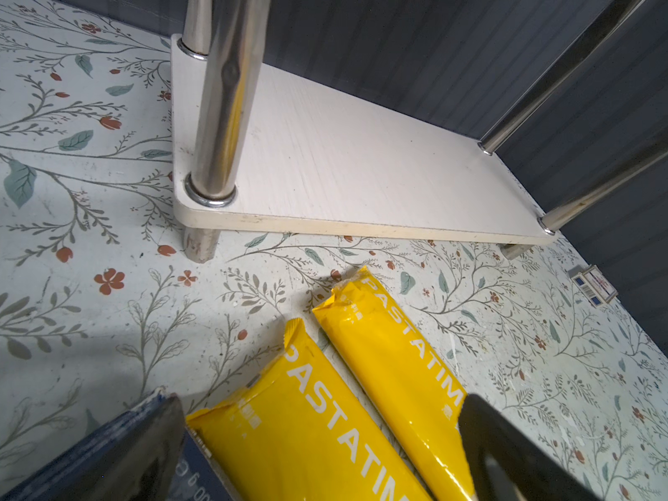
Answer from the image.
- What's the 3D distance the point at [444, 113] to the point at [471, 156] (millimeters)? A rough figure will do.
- approx 309 millimetres
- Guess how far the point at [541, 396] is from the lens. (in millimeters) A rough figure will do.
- It's about 316 millimetres away.
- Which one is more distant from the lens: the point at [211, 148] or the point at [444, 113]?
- The point at [444, 113] is farther.
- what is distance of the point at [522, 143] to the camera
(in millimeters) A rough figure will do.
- That's 774 millimetres.
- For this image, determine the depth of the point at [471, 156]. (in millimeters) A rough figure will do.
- About 444 millimetres.
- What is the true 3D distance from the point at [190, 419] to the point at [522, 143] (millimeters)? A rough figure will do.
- Estimated: 922 millimetres.
